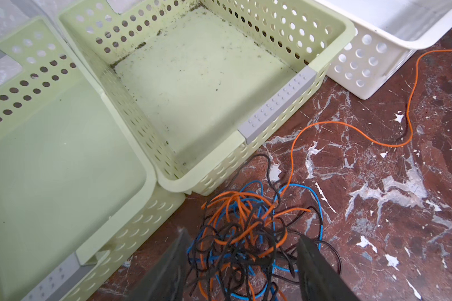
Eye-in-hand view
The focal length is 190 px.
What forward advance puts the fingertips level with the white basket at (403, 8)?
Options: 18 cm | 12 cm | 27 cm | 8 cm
27 cm
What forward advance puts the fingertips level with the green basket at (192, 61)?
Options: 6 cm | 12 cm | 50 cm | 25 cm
25 cm
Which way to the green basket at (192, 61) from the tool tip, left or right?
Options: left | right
left
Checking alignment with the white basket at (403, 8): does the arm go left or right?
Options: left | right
right
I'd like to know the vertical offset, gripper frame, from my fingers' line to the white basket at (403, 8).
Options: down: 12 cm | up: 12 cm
up: 12 cm
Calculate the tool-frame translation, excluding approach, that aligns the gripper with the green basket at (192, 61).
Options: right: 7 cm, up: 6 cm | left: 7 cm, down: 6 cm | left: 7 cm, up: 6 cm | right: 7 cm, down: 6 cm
left: 7 cm, up: 6 cm
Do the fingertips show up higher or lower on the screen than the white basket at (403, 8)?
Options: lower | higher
lower
